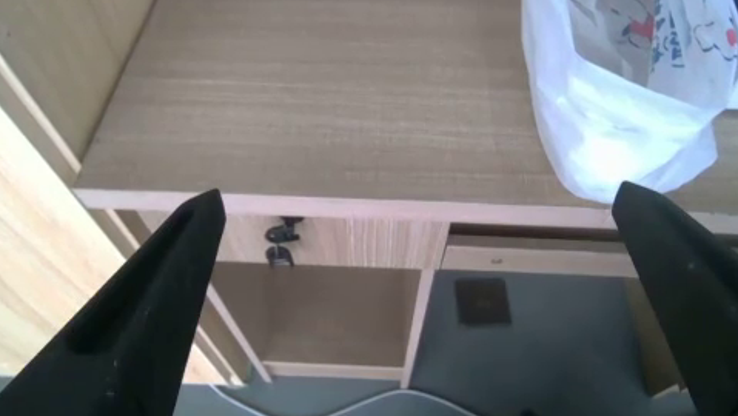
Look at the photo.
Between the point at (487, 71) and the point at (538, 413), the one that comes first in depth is the point at (487, 71).
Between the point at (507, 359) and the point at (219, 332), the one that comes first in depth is the point at (219, 332).
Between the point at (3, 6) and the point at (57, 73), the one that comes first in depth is the point at (3, 6).
